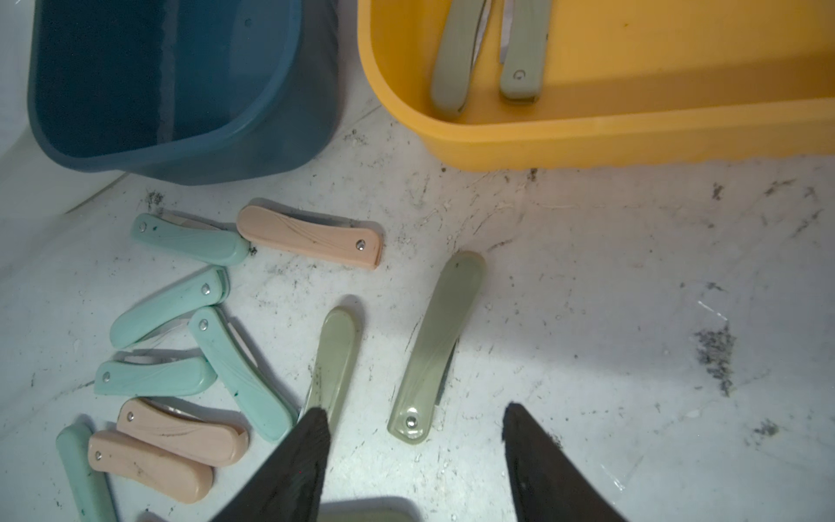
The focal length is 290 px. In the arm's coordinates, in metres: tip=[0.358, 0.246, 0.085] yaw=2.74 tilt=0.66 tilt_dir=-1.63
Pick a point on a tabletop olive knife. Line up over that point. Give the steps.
Tabletop olive knife: at (436, 344)
Going straight down, the gripper lands at: (443, 378)
Offset right in the image: about -0.003 m
Offset up in the image: about 0.016 m
Image right, in the arm's axes = (cos(yaw), sin(yaw)) = (cos(2.74), sin(2.74)) = (-0.920, 0.391)
Image up, in the arm's axes = (-sin(yaw), cos(yaw)) = (-0.391, -0.920)
Move = offset right * image right + offset up * image up = -0.003 * (-0.920, 0.391) + 0.016 * (-0.391, -0.920) = (-0.003, -0.016) m
New position = tip + move = (0.358, 0.246) + (-0.003, -0.016) = (0.355, 0.230) m
Length of the move = sqrt((-0.003)^2 + (-0.016)^2) = 0.016 m
Lined up before the move (within 0.02 m)? 0.016 < 0.02, so yes
